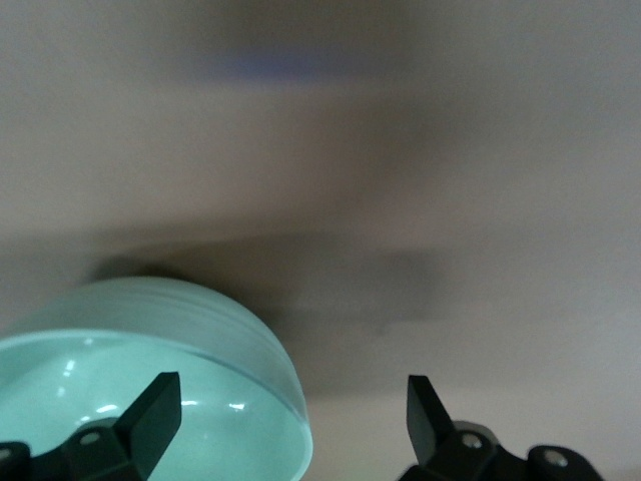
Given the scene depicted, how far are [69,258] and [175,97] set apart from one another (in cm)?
9.0

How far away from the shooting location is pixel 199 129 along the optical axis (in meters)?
0.136

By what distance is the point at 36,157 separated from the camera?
141 mm

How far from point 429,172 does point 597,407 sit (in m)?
0.202

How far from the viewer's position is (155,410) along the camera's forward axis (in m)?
0.128

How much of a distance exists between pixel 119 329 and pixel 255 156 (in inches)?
2.88

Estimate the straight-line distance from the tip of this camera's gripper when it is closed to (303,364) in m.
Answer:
0.045

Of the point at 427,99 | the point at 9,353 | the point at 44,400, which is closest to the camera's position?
the point at 427,99

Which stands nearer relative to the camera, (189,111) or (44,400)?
(189,111)

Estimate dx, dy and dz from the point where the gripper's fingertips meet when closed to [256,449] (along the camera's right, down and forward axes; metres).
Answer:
(-0.022, 0.044, 0.029)

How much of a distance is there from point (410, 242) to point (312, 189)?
0.048m

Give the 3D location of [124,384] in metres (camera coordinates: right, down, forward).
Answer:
(-0.103, 0.074, 0.199)

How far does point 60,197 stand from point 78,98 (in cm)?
4.3

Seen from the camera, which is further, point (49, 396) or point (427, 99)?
point (49, 396)

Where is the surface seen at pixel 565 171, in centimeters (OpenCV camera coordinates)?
(9.3, -2.7, 14.7)

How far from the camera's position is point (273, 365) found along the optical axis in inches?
5.59

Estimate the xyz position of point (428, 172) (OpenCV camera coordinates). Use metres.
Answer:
(0.040, -0.026, 0.147)

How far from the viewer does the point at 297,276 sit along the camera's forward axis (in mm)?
174

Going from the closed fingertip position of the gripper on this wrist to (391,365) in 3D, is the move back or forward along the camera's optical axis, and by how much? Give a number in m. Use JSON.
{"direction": "forward", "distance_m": 0.047}

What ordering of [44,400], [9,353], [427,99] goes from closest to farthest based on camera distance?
[427,99] → [9,353] → [44,400]

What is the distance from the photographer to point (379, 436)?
9.86 inches

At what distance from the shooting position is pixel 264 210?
0.509 ft

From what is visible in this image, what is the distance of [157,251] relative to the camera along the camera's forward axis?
0.542 feet

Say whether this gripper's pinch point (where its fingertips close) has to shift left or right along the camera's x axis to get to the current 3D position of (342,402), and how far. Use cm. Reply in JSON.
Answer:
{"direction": "right", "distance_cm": 2.2}

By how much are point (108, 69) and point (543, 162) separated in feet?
0.512

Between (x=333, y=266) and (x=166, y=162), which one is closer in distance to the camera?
(x=166, y=162)

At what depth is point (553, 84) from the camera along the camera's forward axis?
0.129 meters
